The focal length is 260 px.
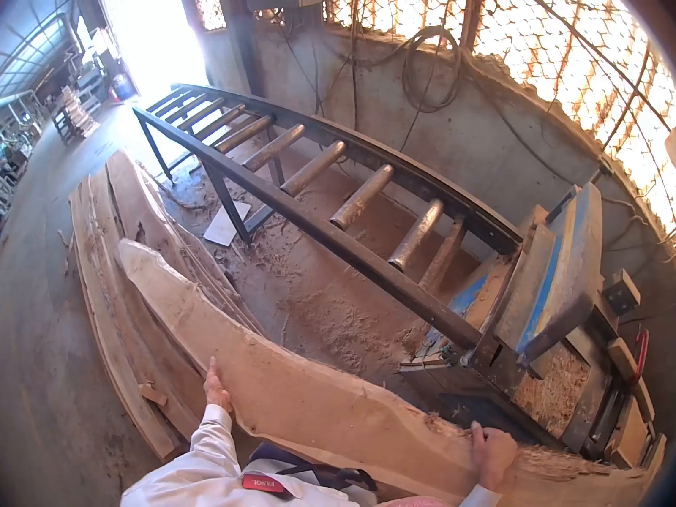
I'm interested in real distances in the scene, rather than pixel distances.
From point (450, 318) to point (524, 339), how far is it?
22.7 cm

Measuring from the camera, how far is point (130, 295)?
131.5cm

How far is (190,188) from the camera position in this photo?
2.204m

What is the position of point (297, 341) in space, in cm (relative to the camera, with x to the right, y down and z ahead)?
(-24.1, 52.7, 147.3)

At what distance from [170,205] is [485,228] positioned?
2373mm

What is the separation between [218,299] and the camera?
1.300 metres

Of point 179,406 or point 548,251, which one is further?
point 179,406

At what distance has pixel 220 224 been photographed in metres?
1.904

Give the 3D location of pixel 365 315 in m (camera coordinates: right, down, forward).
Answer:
(0.168, 0.377, 1.556)

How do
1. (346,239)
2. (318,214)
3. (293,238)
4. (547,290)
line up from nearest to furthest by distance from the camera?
(547,290) → (346,239) → (293,238) → (318,214)

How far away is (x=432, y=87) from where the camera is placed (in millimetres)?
934

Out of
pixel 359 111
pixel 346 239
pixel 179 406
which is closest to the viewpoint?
pixel 346 239

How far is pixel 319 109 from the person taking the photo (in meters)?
1.545

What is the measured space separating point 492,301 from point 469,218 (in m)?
0.274

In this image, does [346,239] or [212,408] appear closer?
[212,408]

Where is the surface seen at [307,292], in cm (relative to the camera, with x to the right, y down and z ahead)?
(-19.4, 25.0, 163.9)

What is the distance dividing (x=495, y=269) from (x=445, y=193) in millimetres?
312

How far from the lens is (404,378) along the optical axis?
51.85 inches

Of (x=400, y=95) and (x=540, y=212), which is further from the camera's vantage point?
(x=400, y=95)

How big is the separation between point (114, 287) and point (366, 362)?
71.24 inches

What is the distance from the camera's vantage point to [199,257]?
155.1 cm

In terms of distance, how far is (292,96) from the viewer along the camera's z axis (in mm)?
1575

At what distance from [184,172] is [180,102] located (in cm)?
106.6
